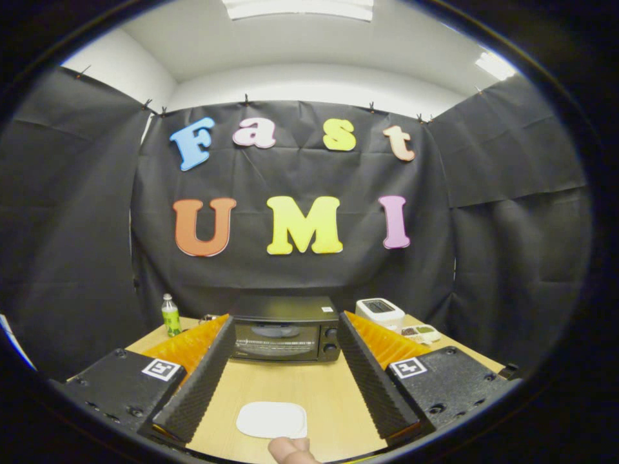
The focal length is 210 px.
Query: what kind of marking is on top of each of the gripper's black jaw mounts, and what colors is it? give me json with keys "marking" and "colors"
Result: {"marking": "square fiducial-style tag", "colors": ["black", "white"]}
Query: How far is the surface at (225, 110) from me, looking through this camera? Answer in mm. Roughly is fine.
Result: 1030
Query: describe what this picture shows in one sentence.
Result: a fisheye view from a gripper over a wooden table with a black toaster oven-like appliance, a green bottle, a white appliance and a small white object near a fingertip, in front of a black curtain with colorful letters spelling "fast umi".
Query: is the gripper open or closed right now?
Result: it's open
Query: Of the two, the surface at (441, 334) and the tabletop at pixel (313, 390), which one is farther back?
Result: surface at (441, 334)
